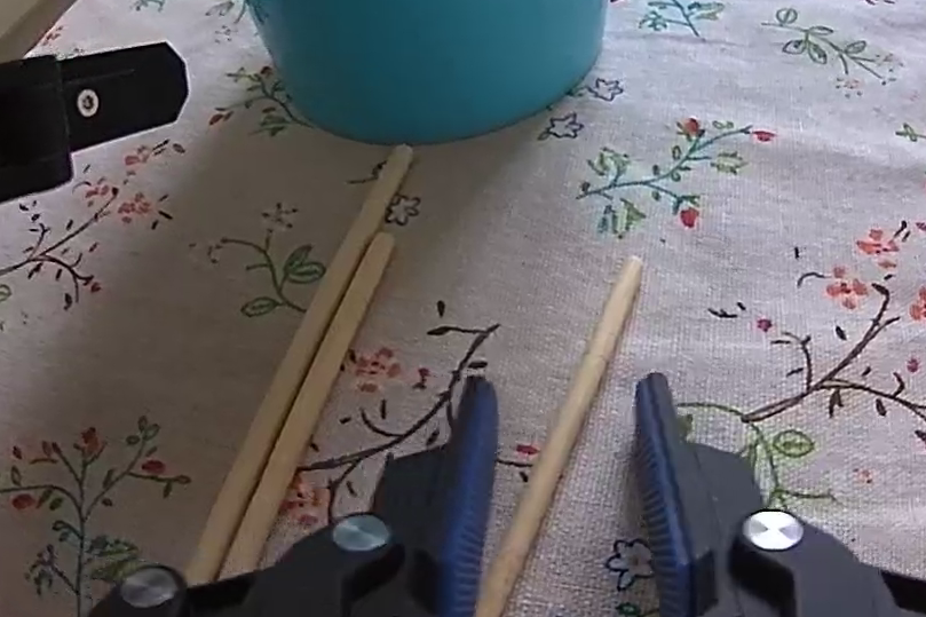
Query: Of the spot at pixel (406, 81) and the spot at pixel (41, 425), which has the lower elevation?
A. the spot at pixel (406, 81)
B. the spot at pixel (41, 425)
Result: B
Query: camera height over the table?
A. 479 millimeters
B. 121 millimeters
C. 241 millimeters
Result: B
